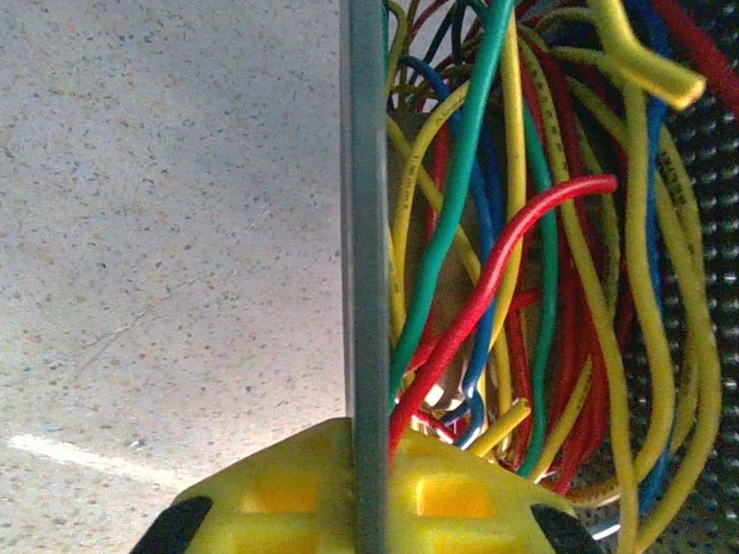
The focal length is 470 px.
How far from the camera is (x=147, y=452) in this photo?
0.273 metres

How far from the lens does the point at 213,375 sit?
0.937ft

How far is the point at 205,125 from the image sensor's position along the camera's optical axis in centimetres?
26.6

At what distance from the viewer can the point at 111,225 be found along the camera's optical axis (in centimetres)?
25.0

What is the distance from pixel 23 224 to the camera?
23.2 cm

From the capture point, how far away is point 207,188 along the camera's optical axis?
0.889ft

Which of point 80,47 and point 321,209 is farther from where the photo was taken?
point 321,209

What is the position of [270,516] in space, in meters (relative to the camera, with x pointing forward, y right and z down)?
(0.060, -0.013, 0.031)

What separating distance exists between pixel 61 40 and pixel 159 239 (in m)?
0.109

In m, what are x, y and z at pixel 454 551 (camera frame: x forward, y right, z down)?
(0.059, 0.011, 0.035)

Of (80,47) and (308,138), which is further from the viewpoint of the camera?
(308,138)

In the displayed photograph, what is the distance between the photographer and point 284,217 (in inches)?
11.58

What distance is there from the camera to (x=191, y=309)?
0.901 ft

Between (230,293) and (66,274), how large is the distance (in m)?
0.087

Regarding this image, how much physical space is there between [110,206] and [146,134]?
44 millimetres

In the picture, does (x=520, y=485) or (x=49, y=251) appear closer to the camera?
(x=520, y=485)

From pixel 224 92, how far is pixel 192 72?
0.020 metres
